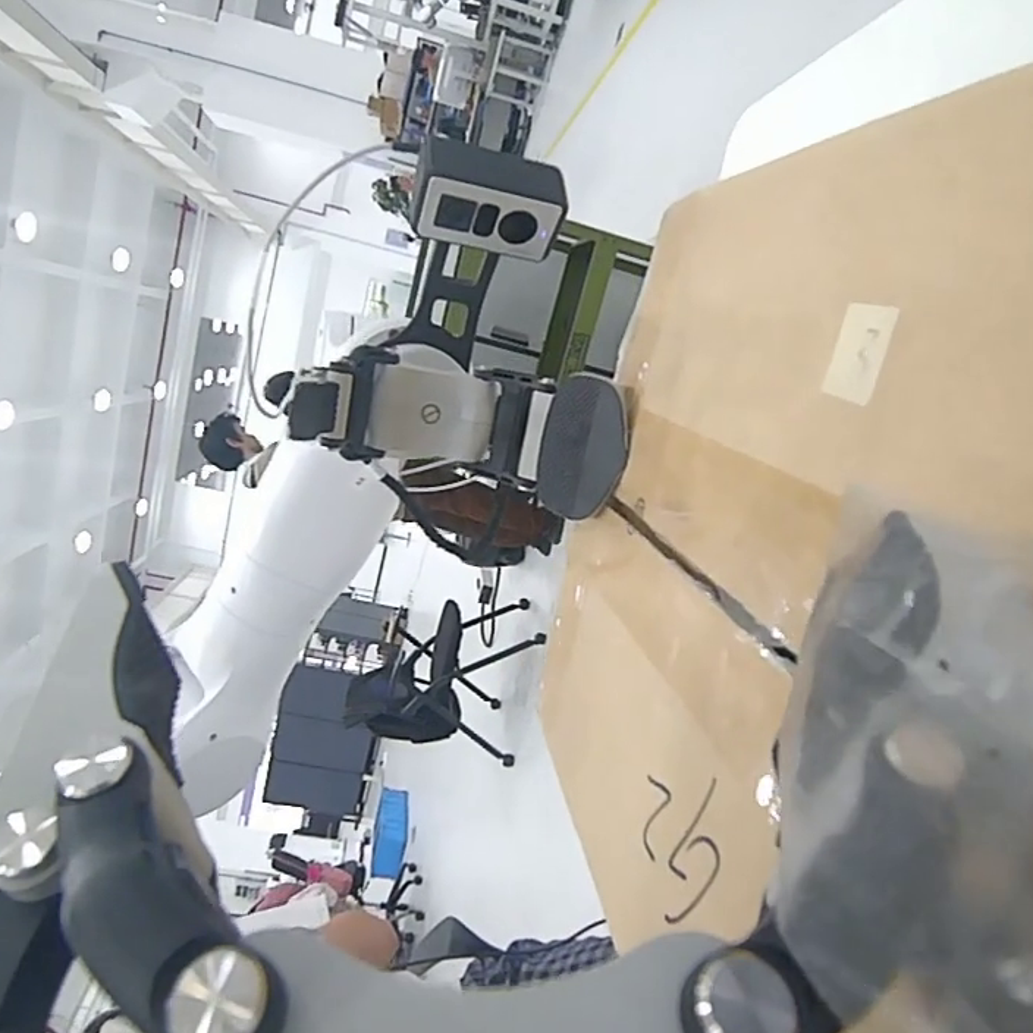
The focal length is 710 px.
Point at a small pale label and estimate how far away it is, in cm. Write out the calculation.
Pixel: (864, 333)
Opposite edges: (844, 399), (875, 305)
Apparent size = √((875 - 844)² + (399 - 305)²) = 99 px
Actual size ≈ 2.1 cm
Distance = focal length · actual size / apparent size = 710 · 2.1 / 99 = 15.1 cm
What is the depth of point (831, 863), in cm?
7.0
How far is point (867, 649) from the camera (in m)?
0.083
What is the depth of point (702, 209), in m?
0.251
